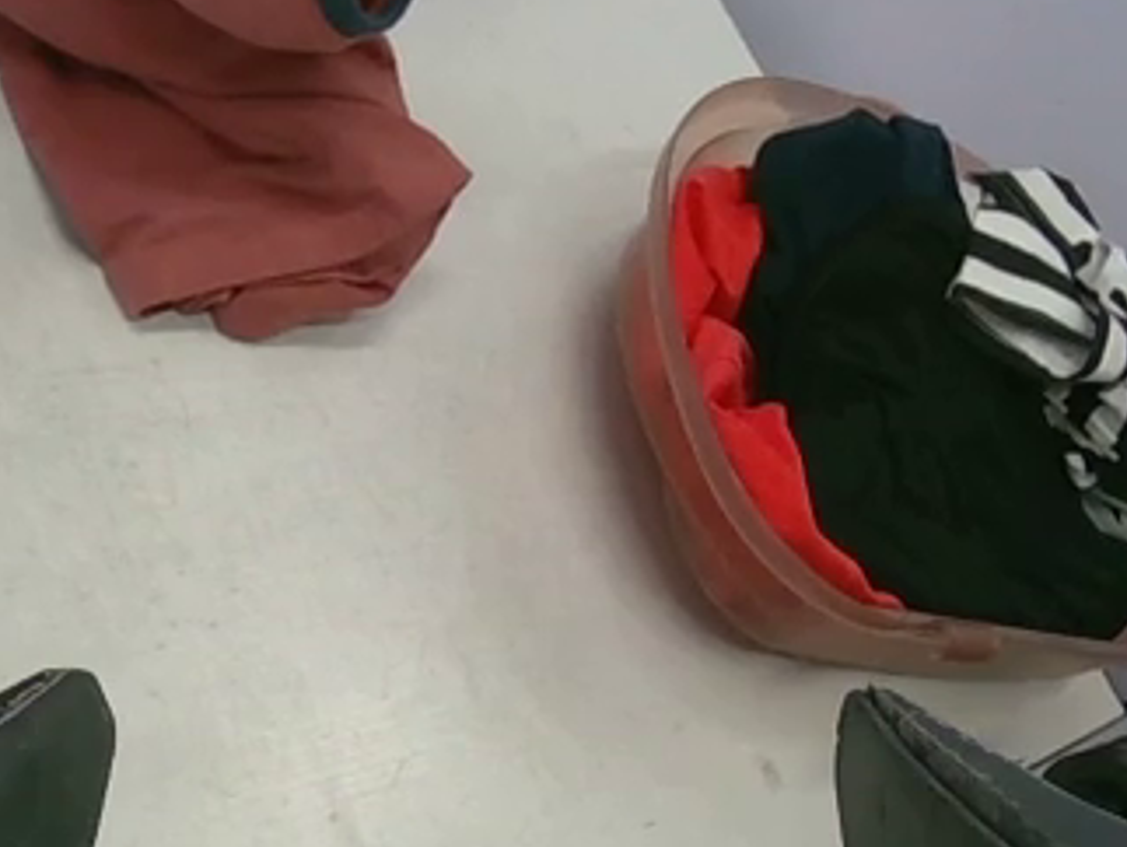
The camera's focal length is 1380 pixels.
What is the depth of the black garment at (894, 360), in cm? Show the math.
Physical size ≈ 28.7 cm
Edges: (789, 138), (1021, 625)
Size in the image = √((1021 - 789)² + (625 - 138)²) = 539 px
Distance = focal length × physical size / size in the image = 1380 × 28.7 / 539 = 73.5 cm
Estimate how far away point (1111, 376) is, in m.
0.72
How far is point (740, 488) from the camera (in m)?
0.59
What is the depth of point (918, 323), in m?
0.72
